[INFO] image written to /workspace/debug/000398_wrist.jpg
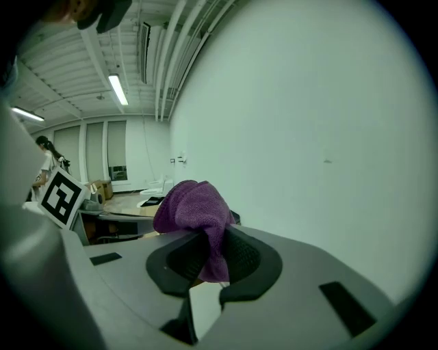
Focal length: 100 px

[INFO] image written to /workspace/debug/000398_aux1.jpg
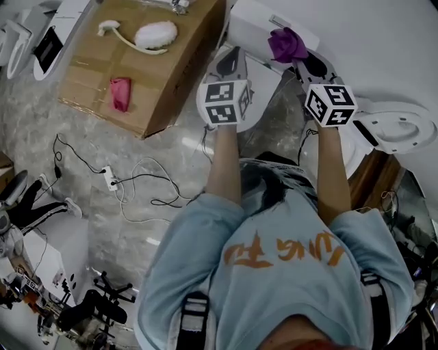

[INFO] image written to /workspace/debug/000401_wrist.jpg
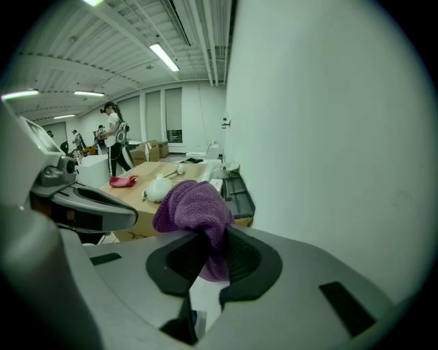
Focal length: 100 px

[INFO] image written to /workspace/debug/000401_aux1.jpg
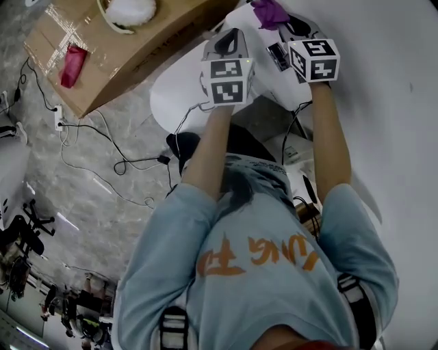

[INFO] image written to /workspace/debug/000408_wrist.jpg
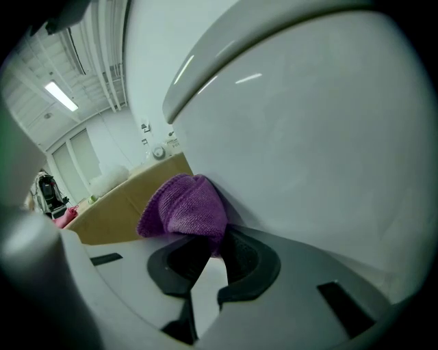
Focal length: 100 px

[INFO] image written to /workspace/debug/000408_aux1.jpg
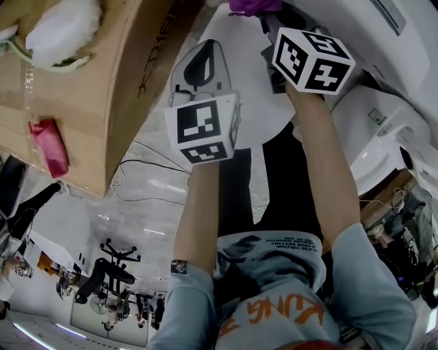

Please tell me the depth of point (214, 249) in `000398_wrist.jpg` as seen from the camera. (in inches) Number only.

3.4

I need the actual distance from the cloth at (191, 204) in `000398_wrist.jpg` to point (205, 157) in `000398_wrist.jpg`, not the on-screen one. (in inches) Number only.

36.3

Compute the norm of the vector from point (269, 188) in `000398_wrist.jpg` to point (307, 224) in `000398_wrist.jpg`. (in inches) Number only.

8.6

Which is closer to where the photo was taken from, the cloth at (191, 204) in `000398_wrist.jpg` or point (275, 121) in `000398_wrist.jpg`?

cloth at (191, 204) in `000398_wrist.jpg`

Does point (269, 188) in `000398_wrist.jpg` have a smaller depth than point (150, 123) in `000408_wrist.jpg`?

Yes

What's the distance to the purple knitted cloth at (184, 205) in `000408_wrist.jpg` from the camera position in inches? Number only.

3.5

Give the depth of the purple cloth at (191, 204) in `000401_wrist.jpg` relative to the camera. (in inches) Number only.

3.8

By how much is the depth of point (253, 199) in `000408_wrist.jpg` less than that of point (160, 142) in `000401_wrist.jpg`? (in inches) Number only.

115.4

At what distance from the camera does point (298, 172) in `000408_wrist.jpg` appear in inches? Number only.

1.5

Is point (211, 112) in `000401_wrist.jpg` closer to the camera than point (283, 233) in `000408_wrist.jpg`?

No

